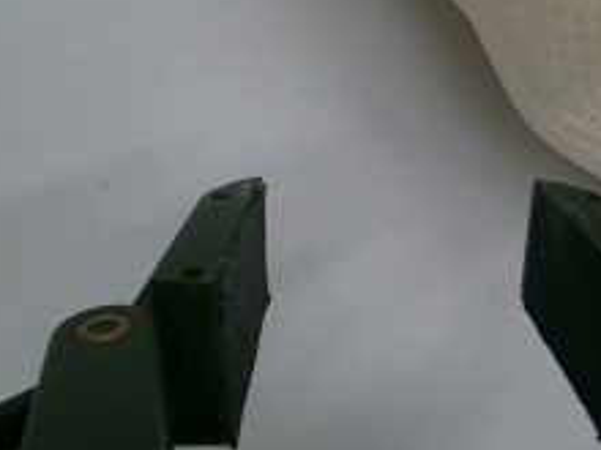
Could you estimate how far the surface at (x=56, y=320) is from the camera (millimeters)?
131 millimeters
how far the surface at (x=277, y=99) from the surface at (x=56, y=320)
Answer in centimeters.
7.6 centimeters
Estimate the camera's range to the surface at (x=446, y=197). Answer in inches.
6.4 inches
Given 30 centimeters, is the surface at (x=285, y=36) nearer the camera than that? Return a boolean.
True
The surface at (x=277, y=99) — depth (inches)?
6.2 inches
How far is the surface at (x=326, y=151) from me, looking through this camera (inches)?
6.2 inches
